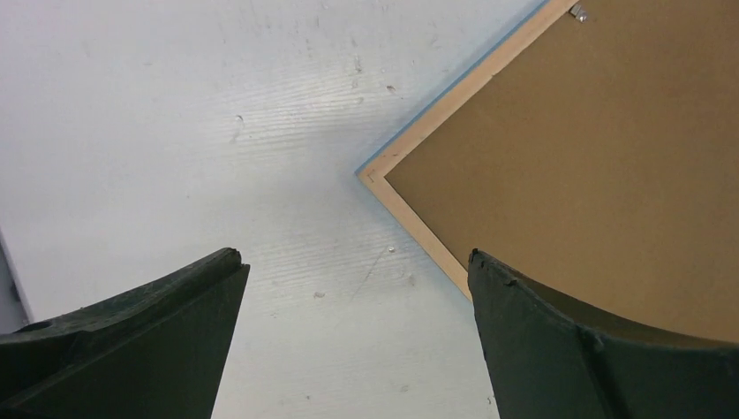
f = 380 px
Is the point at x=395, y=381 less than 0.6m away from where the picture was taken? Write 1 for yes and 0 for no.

1

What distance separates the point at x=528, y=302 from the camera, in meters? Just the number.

0.09

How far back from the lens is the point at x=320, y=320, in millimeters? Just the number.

325

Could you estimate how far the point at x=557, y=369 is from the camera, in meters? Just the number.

0.08

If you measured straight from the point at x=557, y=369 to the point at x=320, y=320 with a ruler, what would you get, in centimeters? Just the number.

27

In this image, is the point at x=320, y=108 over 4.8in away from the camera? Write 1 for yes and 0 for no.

1

